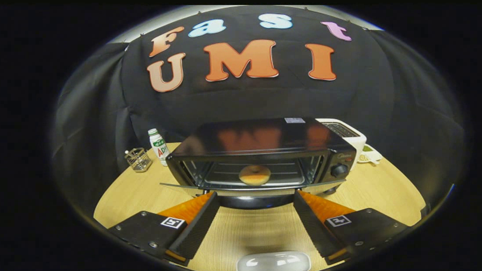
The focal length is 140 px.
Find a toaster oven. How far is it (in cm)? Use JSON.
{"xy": [260, 156], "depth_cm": 23.8}
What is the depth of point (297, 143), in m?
0.262
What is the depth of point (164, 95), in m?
0.723
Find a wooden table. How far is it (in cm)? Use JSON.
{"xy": [253, 235], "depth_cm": 26.0}
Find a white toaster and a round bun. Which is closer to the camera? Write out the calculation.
White toaster: at (350, 133), depth ≈ 38.5 cm
Round bun: at (254, 174), depth ≈ 32.7 cm
Comparison: 32.7 < 38.5
Closer to the camera: round bun
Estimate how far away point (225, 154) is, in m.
0.235
